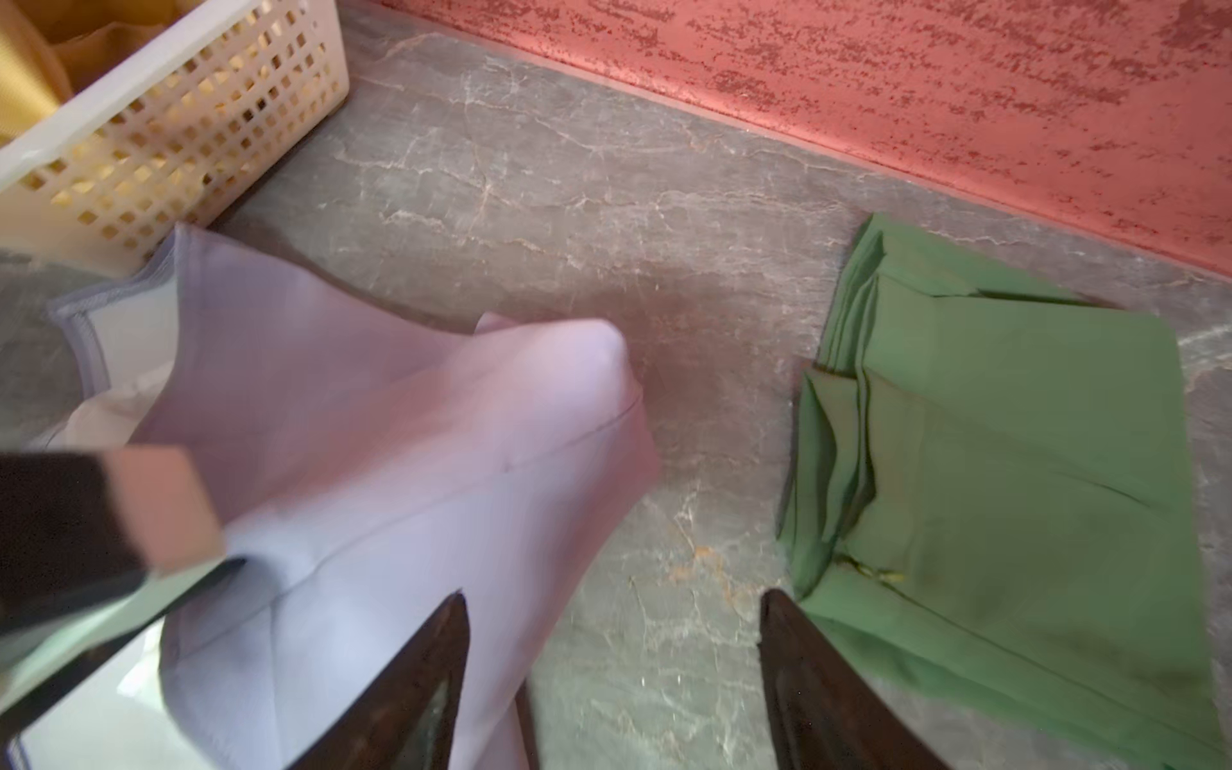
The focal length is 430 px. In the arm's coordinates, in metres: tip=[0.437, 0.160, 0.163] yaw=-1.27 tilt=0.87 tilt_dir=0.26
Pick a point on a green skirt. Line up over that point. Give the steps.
Green skirt: at (1000, 466)
Spot straight below the gripper: (598, 594)
Error right in the picture ≈ 0.218 m
Error up in the picture ≈ 0.060 m
Picture right, in the arm's axes = (cos(yaw), sin(yaw)) = (cos(-1.27), sin(-1.27)) = (0.296, -0.955)
Picture up, in the arm's axes = (-sin(yaw), cos(yaw)) = (0.955, 0.296)
Move = error right · picture right + error up · picture up = 0.218 · (0.296, -0.955) + 0.060 · (0.955, 0.296) = (0.122, -0.190) m
Goal = tip + move = (0.437, 0.160) + (0.122, -0.190) = (0.559, -0.030) m
Length of the move = √(0.122² + (-0.190)²) = 0.226 m
Lined up before moving (within 0.02 m)? 0.226 ≥ 0.02, so no
